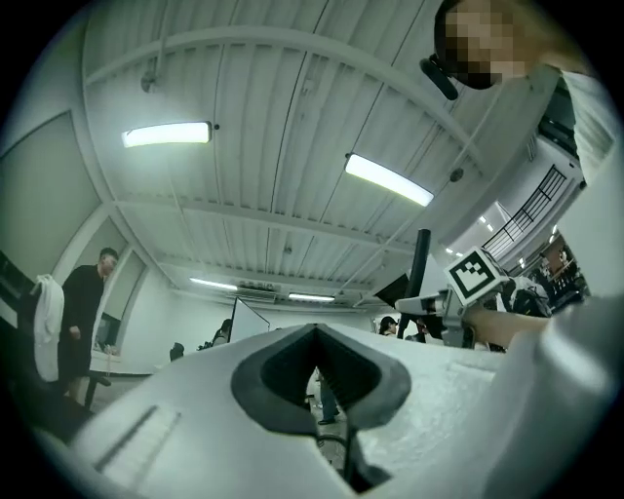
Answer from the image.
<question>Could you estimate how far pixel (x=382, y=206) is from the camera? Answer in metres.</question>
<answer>Around 1.925 m</answer>
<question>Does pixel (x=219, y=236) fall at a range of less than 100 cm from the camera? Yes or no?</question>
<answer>No</answer>
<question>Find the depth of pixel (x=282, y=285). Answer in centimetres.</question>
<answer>Around 320.3 cm</answer>
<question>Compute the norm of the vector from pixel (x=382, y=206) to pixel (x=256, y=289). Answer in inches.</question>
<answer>Around 132.7 in</answer>
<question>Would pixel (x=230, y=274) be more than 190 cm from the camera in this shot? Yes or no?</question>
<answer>Yes</answer>
